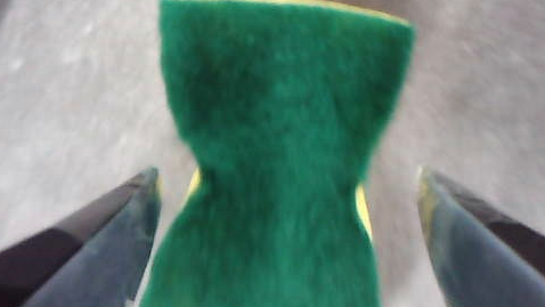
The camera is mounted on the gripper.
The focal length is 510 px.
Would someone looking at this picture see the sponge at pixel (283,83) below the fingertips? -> no
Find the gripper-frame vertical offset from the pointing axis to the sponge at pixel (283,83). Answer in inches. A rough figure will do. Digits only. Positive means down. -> -1
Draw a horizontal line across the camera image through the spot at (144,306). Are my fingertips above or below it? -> above
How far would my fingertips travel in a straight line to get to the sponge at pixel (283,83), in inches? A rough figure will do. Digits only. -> 1
